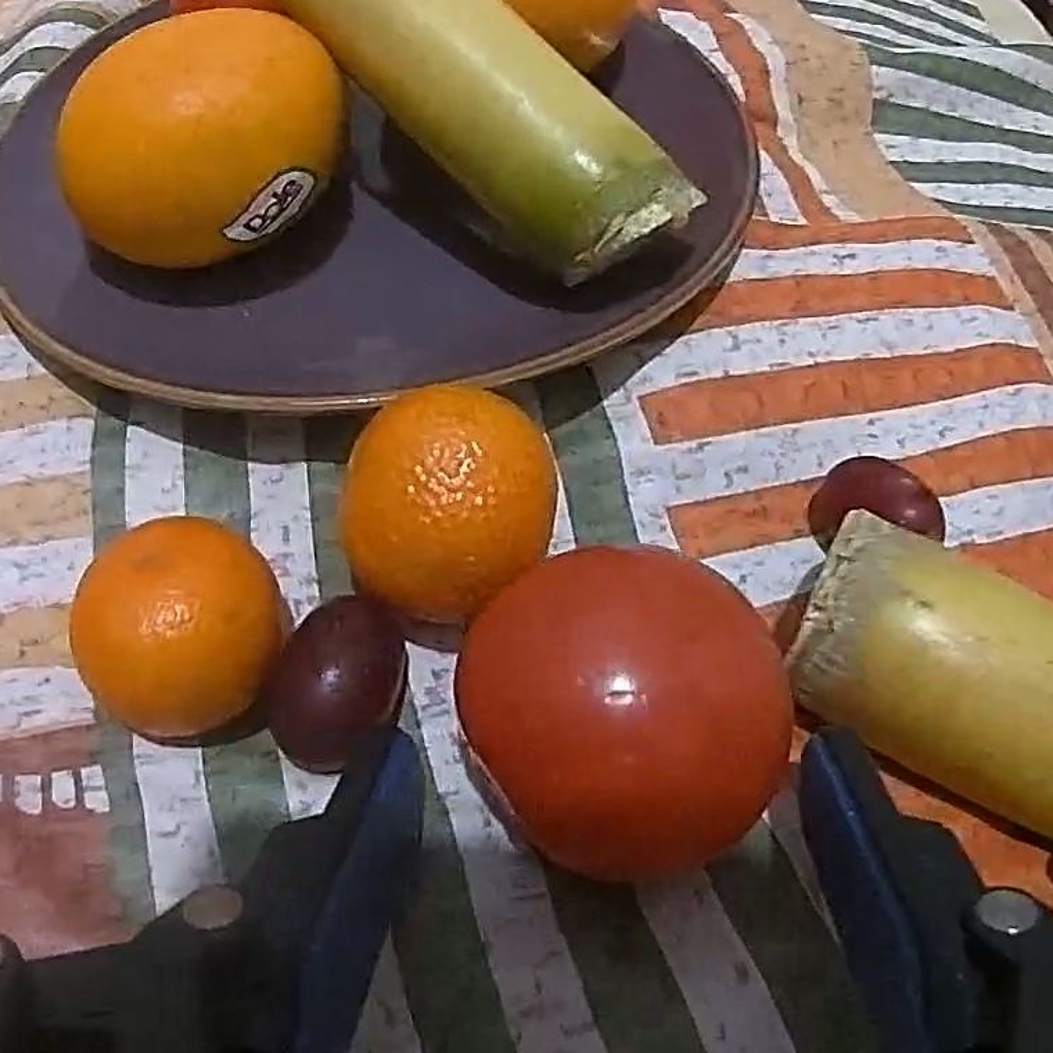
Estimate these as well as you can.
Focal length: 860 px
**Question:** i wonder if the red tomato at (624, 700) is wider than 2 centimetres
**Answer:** Yes.

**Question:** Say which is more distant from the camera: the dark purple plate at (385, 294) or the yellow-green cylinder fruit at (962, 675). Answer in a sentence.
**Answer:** The dark purple plate is farther.

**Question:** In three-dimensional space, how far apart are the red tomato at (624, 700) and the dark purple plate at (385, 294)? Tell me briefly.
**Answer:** Roughly 11.0 centimetres in a straight line.

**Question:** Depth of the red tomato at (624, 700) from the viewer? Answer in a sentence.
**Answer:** The red tomato at (624, 700) sits about 9.2 centimetres away.

